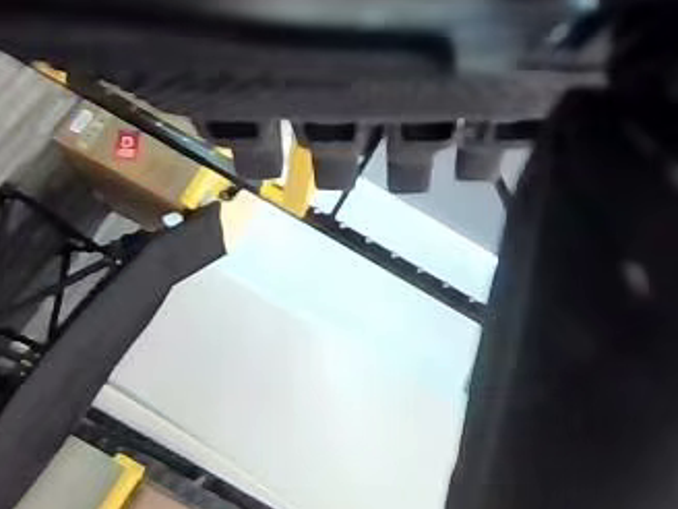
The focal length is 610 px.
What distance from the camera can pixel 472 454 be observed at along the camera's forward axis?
0.065m

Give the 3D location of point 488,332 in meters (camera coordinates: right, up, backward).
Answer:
(0.016, -0.008, -0.063)

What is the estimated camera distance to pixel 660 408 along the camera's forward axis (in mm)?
47

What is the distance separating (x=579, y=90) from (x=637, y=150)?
1.4cm

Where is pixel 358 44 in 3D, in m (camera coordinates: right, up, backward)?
(0.002, 0.019, -0.056)

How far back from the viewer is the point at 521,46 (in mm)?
54

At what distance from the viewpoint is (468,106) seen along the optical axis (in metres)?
0.074

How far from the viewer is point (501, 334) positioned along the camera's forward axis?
5.9 centimetres

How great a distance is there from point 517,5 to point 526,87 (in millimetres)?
15

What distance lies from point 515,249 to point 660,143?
0.64 inches

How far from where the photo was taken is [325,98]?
0.073 m

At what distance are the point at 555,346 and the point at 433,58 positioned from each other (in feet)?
0.093

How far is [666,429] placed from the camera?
0.047 metres

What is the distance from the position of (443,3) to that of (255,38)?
0.017 metres

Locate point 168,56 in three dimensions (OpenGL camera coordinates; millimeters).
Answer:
(-16, 19, -59)

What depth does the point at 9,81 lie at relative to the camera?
1575 mm

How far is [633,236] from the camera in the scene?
4.7 cm
